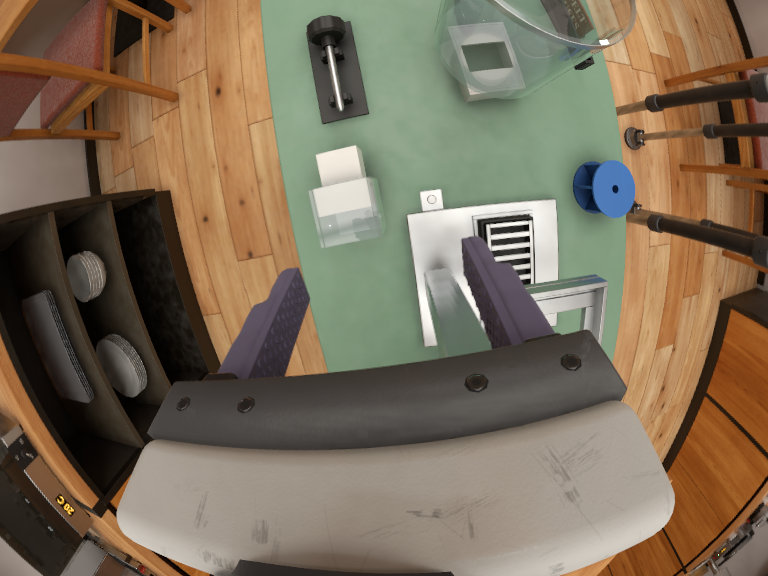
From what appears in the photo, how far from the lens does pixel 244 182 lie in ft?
3.470

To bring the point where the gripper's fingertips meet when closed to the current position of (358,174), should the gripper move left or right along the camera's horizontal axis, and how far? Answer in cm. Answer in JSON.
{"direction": "left", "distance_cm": 2.2}

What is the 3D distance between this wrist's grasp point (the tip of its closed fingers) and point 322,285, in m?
0.223

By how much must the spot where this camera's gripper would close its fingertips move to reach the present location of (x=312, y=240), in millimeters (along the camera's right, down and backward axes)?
(-80, -45, -195)

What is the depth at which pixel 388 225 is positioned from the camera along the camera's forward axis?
0.338m

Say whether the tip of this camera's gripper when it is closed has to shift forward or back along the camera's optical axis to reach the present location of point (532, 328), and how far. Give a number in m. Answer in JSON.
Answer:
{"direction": "back", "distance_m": 0.069}

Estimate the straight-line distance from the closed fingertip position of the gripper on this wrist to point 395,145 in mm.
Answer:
213

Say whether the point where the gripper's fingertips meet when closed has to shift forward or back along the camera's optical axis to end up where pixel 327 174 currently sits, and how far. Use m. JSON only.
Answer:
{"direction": "forward", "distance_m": 0.117}

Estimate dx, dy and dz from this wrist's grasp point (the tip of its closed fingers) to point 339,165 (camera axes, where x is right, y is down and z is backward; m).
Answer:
(-0.039, -0.102, -0.114)

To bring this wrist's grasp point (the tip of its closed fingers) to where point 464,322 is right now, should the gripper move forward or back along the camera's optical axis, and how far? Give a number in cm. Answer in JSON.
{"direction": "forward", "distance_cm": 5.5}

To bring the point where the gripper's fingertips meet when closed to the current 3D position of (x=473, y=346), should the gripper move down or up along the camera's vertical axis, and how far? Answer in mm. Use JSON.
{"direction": "down", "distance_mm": 43}

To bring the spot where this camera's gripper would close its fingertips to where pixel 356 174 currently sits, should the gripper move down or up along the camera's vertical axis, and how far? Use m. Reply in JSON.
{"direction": "up", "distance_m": 0.093}

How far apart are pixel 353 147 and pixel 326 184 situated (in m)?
0.042

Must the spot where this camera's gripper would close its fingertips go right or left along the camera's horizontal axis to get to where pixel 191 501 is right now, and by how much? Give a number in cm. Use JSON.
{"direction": "left", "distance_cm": 3.5}

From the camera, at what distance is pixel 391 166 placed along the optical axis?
1.042ft

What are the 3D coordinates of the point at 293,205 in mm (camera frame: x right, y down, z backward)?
(-102, -93, -336)

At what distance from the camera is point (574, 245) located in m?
0.332

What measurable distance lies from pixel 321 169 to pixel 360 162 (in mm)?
36

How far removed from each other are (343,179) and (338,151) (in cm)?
2.7

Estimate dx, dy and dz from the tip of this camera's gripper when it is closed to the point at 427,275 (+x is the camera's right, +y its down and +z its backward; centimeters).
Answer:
(4.7, -0.4, -17.2)
